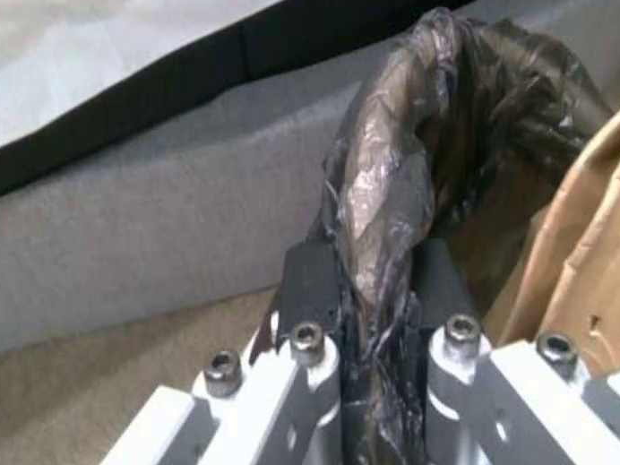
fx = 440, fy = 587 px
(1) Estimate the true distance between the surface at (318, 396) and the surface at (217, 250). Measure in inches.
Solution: ~15in
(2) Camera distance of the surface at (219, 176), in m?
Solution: ~0.39m
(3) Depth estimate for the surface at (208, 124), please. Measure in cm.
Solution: ~36cm
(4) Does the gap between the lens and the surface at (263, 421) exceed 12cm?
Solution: no
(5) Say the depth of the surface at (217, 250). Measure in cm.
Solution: ~47cm
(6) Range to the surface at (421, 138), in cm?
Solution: ~15cm
